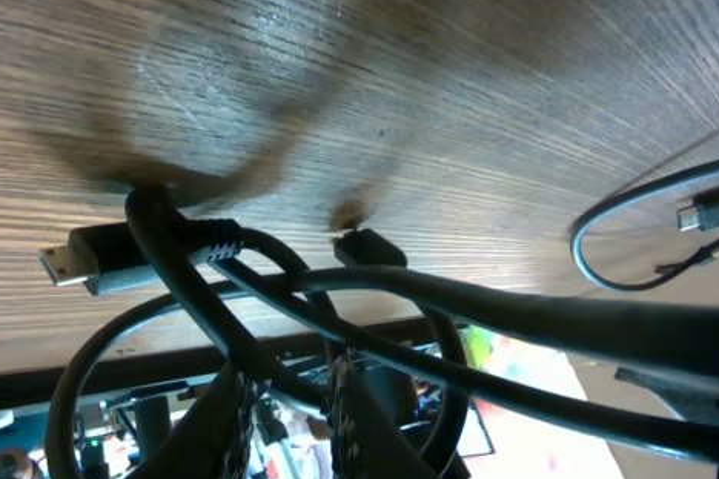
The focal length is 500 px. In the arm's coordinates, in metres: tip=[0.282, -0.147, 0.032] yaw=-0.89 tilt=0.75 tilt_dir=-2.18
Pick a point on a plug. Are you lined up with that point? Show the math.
Plug: at (99, 261)
Going straight down, the gripper lands at: (290, 382)
Error right in the picture ≈ -0.032 m
Error up in the picture ≈ 0.004 m
Picture right, in the arm's axes = (cos(yaw), sin(yaw)) = (cos(-0.89), sin(-0.89)) = (0.629, -0.777)
Picture up, in the arm's axes = (-sin(yaw), cos(yaw)) = (0.777, 0.629)
Move = error right · picture right + error up · picture up = -0.032 · (0.629, -0.777) + 0.004 · (0.777, 0.629) = (-0.017, 0.027) m
Goal = tip + move = (0.282, -0.147) + (-0.017, 0.027) = (0.265, -0.120) m
Length of the move = √((-0.017)² + 0.027²) = 0.032 m
Lined up (within 0.02 m)? 0.032 ≥ 0.02, so no
